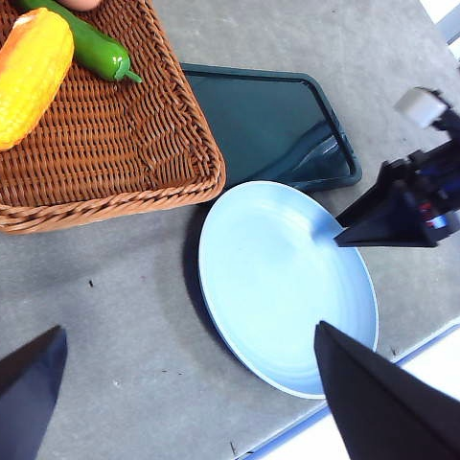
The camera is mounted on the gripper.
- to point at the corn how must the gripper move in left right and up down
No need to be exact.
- Left by 114 mm; up by 68 mm
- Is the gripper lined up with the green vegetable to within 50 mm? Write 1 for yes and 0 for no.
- 0
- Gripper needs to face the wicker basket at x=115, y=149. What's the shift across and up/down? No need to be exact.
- Left by 66 mm; up by 7 mm
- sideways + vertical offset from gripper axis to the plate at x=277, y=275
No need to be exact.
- Right by 80 mm; down by 114 mm
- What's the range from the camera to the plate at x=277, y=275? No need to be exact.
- 414 mm
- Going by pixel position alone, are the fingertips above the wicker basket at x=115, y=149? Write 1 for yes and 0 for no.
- 0
